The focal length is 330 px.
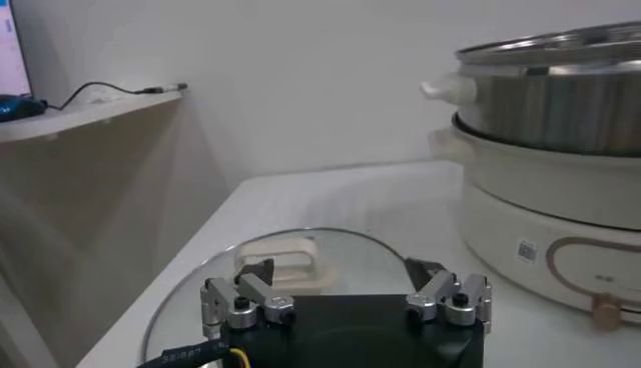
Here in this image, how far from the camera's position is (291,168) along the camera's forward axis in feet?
2.407

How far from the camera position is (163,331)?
1.090 ft

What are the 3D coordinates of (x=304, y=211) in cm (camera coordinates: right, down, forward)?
(-3.1, 4.1, 55.4)

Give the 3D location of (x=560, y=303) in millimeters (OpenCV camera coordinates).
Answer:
(218, 107, 300)

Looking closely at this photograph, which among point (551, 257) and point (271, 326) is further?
point (551, 257)

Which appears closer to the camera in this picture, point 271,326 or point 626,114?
point 271,326

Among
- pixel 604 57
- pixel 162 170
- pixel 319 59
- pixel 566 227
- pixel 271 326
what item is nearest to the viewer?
pixel 271 326

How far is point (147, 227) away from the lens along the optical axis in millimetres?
827

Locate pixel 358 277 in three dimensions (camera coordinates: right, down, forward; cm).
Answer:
(3.9, 10.2, 37.2)

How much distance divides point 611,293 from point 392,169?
44.0 cm

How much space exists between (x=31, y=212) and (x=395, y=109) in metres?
0.950

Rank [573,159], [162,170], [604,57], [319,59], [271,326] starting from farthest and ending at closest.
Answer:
[162,170], [319,59], [573,159], [604,57], [271,326]

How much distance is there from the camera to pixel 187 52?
66.9 centimetres

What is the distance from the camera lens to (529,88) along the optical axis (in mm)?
250

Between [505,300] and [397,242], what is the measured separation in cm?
14.6

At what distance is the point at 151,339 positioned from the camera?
322 mm

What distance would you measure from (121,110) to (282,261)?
41.6 centimetres

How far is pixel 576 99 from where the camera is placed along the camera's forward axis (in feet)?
0.745

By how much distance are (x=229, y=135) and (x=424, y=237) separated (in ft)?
1.575

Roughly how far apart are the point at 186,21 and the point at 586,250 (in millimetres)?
724

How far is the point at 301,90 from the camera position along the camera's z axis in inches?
26.33

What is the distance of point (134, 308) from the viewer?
14.80 inches

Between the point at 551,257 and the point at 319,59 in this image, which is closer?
the point at 551,257
